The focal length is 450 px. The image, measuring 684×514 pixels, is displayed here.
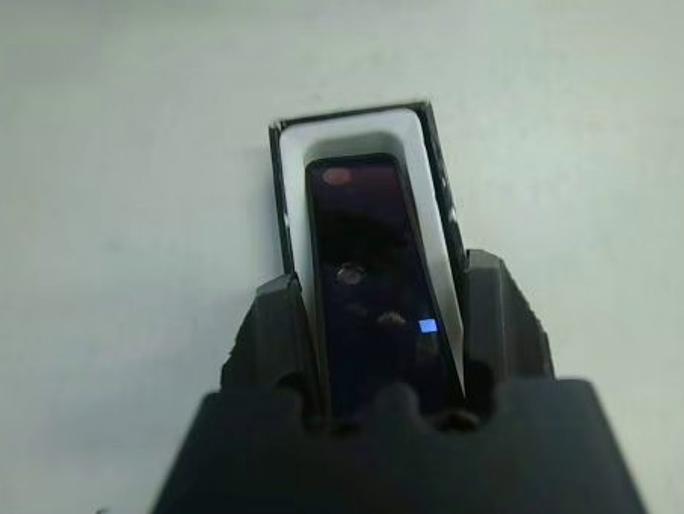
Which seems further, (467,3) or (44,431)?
(467,3)

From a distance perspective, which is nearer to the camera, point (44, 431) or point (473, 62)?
point (44, 431)

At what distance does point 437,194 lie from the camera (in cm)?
13.0

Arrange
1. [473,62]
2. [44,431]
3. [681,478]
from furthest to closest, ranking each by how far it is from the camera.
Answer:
[473,62] > [44,431] > [681,478]

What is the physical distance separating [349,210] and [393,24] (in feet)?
0.306

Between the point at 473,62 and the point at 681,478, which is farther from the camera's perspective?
the point at 473,62

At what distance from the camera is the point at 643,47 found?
0.167 meters

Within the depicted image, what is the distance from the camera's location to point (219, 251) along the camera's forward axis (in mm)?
155

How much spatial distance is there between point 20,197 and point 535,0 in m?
0.202

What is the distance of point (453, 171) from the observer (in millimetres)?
157

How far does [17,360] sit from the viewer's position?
0.149 metres

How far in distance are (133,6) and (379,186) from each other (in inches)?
5.11

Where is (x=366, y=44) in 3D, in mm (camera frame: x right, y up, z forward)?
(10, 80, 176)

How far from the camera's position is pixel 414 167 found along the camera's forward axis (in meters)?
0.134

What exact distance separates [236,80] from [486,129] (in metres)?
0.093

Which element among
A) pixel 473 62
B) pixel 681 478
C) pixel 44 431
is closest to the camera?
pixel 681 478

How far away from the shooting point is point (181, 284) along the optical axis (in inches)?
6.00

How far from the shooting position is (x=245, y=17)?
183mm

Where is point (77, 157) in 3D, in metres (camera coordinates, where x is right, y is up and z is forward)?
(-0.089, 0.033, 0.170)

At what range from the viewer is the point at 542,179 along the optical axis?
15.3cm

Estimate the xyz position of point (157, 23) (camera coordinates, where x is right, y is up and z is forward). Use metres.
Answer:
(-0.068, 0.087, 0.185)

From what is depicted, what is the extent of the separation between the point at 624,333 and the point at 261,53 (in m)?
0.163

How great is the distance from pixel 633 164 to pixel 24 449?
0.715 feet
